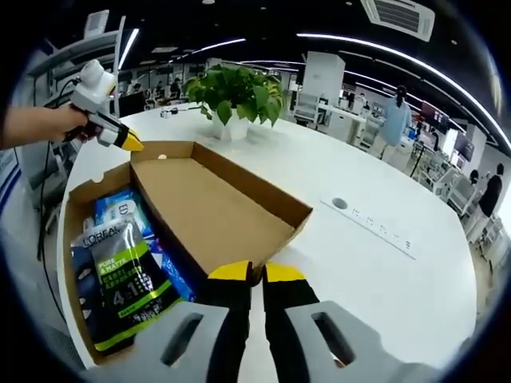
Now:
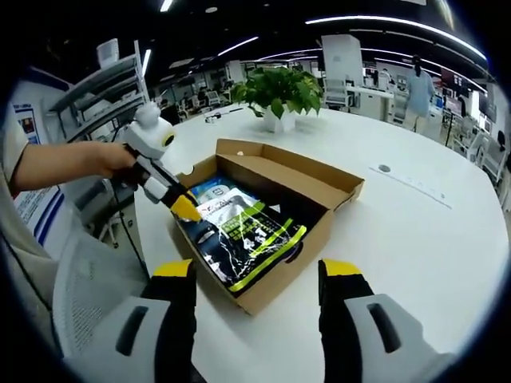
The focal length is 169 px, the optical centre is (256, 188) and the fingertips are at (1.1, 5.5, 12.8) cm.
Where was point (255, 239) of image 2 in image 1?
[125, 296]
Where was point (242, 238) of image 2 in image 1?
[114, 289]
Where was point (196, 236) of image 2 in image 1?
[78, 269]
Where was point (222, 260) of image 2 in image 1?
[93, 309]
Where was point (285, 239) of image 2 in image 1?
[156, 309]
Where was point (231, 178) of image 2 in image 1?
[140, 194]
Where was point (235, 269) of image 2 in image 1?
[101, 325]
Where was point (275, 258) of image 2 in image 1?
[139, 330]
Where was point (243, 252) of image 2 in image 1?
[112, 307]
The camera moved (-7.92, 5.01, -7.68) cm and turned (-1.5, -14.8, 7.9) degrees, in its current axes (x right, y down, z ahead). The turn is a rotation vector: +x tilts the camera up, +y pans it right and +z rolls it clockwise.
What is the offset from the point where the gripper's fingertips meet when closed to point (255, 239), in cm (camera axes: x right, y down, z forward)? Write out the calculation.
Match in image 1: (125, 296)
Lens distortion: too large to triangulate
Depth by eye: about 20.4 cm
Right of the camera: about -0.2 cm
Down from the camera: about 6.4 cm
Offset = (right, down, depth) - fingertips = (-0.2, 6.4, 20.4) - (1.1, 5.5, 12.8) = (-1.3, 0.9, 7.6) cm
Between the fingers? no
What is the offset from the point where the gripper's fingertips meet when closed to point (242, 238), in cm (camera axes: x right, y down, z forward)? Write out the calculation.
Match in image 1: (114, 289)
Lens distortion: too large to triangulate
Depth by eye: about 20.8 cm
Right of the camera: about -1.8 cm
Down from the camera: about 6.4 cm
Offset = (right, down, depth) - fingertips = (-1.8, 6.4, 20.8) - (1.1, 5.5, 12.8) = (-2.9, 0.9, 8.0) cm
Between the fingers? no
